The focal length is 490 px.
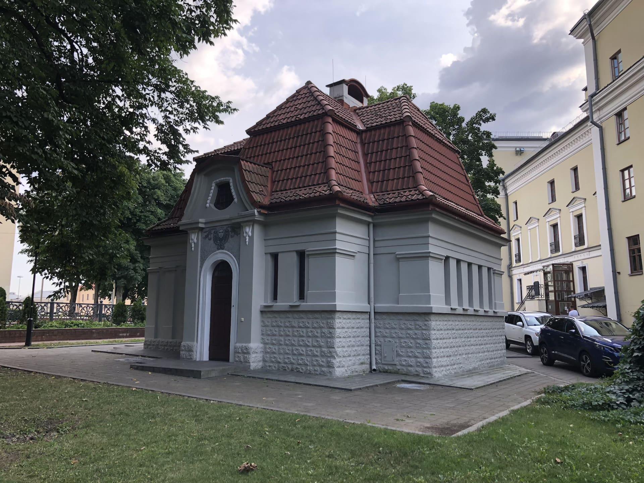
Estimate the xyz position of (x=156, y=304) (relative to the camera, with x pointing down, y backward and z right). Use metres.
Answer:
(2.49, -19.59, -6.60)

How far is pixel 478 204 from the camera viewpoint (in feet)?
64.3

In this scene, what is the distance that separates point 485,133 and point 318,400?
2493 cm

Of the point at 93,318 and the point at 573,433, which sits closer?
the point at 573,433

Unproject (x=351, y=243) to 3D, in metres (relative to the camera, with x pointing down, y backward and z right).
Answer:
(0.06, -14.42, 0.85)

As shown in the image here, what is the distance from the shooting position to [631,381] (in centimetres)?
898

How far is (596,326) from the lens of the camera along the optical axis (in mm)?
15742

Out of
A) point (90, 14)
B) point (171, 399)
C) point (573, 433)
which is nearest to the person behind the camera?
point (573, 433)

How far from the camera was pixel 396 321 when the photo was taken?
14297 mm

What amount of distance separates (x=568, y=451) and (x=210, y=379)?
350 inches

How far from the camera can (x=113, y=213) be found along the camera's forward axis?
14914 mm

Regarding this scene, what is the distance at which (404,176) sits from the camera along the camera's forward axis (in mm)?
15180

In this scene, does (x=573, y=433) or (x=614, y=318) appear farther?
(x=614, y=318)

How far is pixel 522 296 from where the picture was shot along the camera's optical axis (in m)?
44.4

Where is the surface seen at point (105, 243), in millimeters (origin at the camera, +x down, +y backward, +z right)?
(70, -15836, -6985)

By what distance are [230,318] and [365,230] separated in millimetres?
4985

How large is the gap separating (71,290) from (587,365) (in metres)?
29.3

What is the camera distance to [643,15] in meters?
23.5

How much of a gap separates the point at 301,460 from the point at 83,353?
16441 millimetres

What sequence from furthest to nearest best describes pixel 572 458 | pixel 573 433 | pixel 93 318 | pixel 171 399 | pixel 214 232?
1. pixel 93 318
2. pixel 214 232
3. pixel 171 399
4. pixel 573 433
5. pixel 572 458

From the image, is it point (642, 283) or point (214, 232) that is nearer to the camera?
point (214, 232)

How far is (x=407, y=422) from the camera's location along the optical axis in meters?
7.82

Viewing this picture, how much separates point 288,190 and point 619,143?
65.8ft
